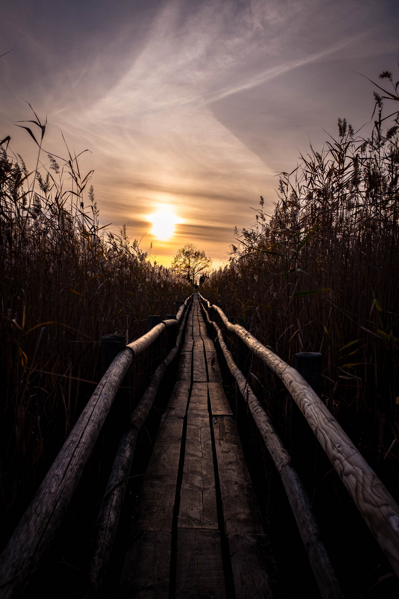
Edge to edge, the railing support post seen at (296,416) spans 0.16 m.
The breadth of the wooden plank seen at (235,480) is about 0.21 m.
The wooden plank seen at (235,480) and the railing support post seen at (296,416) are 0.88 m apart.
